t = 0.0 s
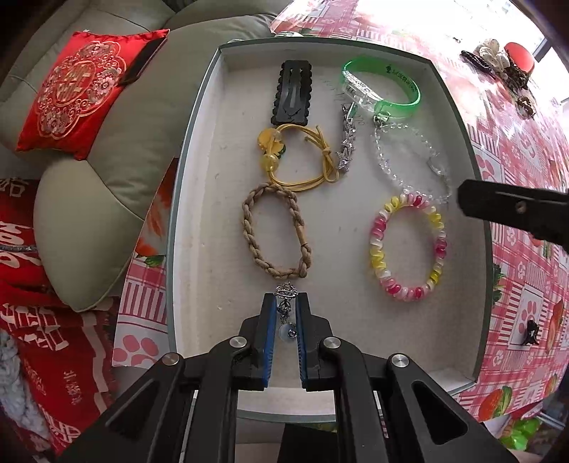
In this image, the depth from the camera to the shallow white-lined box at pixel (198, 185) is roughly 14.4 cm.
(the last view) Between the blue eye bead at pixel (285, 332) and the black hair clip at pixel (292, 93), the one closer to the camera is the blue eye bead.
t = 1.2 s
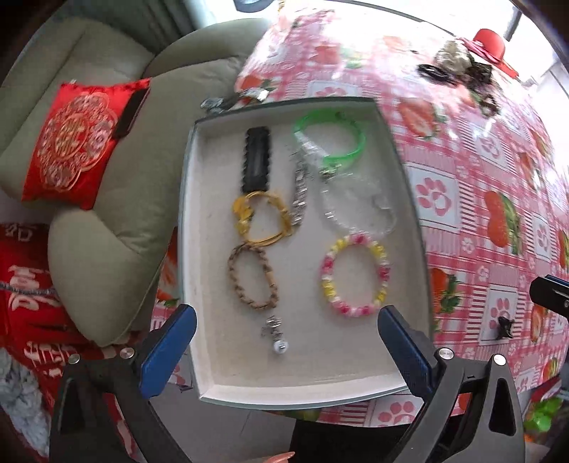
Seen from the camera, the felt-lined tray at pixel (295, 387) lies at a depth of 17.8 cm.
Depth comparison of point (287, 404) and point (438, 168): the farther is point (438, 168).
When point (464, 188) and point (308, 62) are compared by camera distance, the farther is point (308, 62).
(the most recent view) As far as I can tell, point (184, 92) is 38.4 cm from the camera.
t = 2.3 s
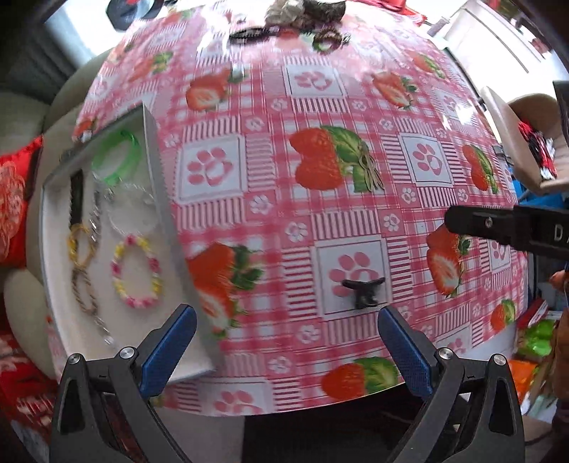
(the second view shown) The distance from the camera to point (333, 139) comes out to 21.8 cm.
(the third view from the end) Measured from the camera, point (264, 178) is 14.8 cm away.
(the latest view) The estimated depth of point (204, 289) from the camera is 19.0 cm.
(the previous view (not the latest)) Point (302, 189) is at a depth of 20.8 cm.
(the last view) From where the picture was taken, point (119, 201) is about 18.9 cm away.
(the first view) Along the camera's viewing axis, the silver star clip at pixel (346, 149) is 14.1 cm out.
